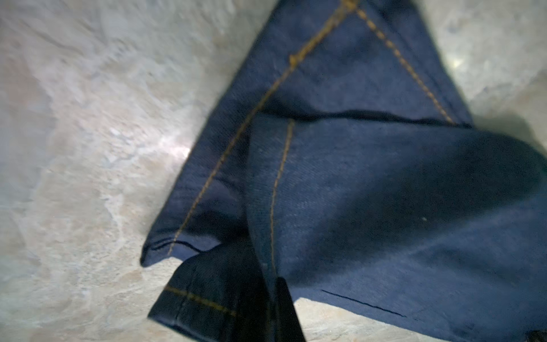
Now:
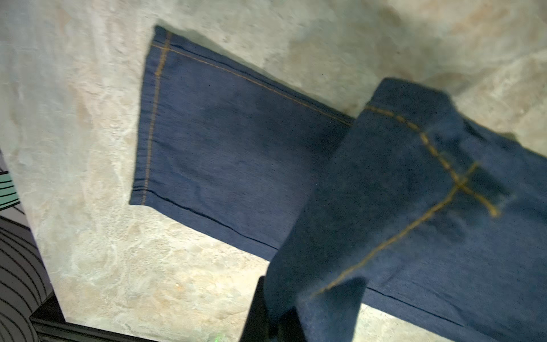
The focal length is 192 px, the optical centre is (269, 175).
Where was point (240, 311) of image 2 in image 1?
hidden
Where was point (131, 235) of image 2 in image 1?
[124, 282]
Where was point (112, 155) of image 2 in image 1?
[105, 184]
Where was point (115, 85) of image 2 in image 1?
[145, 46]
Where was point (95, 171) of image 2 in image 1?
[57, 204]
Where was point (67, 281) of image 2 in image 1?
out of view
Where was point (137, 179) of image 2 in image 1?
[157, 226]
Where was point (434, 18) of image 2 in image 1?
out of view
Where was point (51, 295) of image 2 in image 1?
out of view
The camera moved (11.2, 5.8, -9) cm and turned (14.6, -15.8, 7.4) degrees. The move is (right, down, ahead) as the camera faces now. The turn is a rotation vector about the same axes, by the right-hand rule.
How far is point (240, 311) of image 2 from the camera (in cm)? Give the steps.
Same point in image 1: hidden, so can't triangulate
Depth ≈ 27.5 cm
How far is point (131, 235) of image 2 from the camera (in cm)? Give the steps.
Same point in image 1: (124, 282)
Lens distortion: small, but non-square pixels can throw off triangulation
Depth ≈ 23.7 cm
